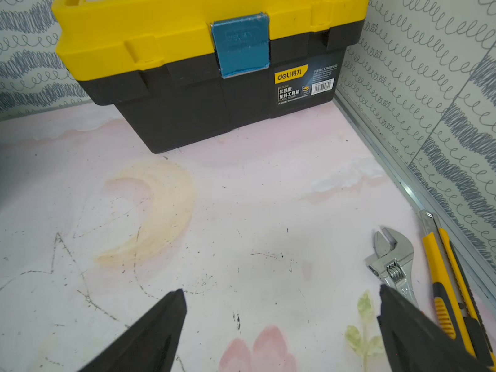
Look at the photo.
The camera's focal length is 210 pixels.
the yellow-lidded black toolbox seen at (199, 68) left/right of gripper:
Left.
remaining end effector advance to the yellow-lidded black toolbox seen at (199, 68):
21.1 centimeters.
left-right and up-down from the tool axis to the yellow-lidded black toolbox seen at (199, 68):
9.5 centimeters to the left / 8.9 centimeters up.
